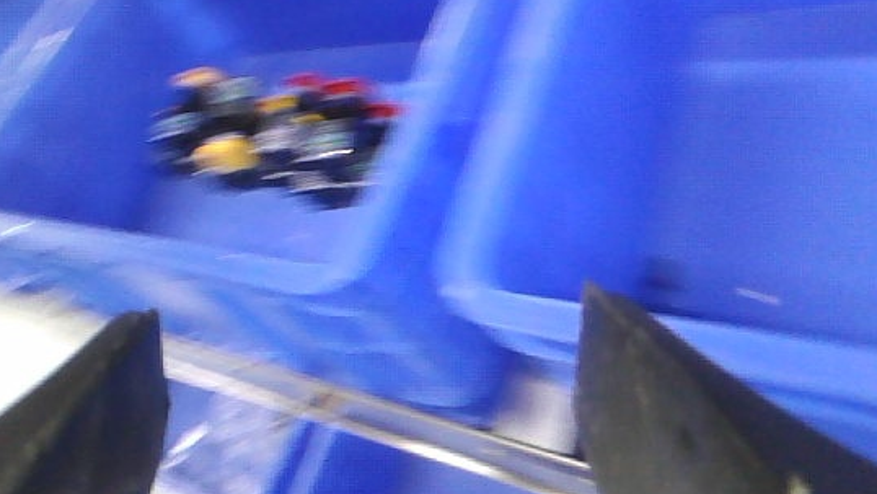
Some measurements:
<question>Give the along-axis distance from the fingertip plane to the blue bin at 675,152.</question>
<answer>34.6 centimeters</answer>
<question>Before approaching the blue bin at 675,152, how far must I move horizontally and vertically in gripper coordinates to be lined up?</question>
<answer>Right 18.4 centimeters / down 10.2 centimeters</answer>
